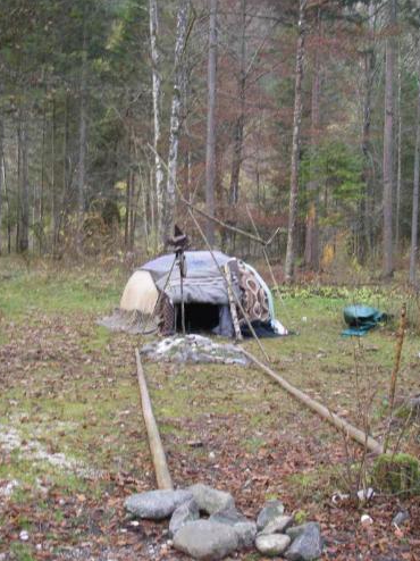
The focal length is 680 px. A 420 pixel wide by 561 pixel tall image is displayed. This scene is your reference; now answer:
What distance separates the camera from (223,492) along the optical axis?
4.55 metres

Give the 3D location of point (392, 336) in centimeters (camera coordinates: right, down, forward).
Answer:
(334, 103, 1251)

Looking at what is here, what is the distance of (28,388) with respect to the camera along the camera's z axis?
25.9ft

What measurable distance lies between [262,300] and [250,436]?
6.51 metres

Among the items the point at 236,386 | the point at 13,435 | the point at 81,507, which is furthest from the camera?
the point at 236,386

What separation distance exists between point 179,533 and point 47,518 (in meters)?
0.94

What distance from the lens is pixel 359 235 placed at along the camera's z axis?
29329mm

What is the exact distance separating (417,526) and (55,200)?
84.1ft

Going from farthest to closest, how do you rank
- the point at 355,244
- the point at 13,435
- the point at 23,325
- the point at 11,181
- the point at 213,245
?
the point at 11,181 → the point at 355,244 → the point at 213,245 → the point at 23,325 → the point at 13,435

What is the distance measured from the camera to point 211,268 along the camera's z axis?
12.7 meters

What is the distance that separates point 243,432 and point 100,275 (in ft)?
45.2

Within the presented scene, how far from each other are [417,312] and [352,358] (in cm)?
325

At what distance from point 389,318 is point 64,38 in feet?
51.3

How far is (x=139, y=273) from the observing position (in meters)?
14.0

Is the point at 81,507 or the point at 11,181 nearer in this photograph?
the point at 81,507

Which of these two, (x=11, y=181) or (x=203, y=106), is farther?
(x=11, y=181)

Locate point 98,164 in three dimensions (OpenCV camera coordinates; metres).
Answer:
(-4.83, -5.02, 29.37)

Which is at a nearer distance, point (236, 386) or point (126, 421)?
point (126, 421)

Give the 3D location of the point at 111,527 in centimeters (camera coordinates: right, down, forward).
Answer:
(-63, 157, 426)

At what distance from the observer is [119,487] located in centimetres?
494

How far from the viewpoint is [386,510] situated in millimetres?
4494

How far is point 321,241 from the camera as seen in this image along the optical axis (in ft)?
112

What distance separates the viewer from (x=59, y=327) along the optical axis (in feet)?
41.7
